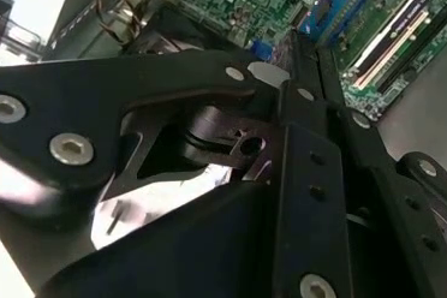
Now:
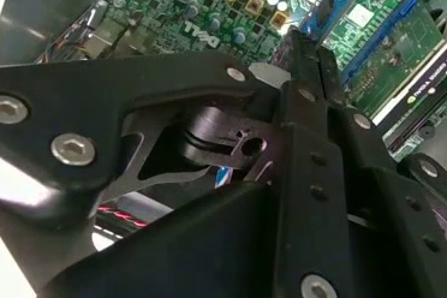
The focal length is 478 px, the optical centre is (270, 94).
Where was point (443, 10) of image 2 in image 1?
out of view
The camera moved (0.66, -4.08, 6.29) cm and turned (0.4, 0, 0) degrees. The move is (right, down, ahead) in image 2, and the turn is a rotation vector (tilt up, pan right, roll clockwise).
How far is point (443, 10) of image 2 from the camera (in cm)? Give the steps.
In image 1: out of view, so can't triangulate
Estimated depth ≈ 25.9 cm
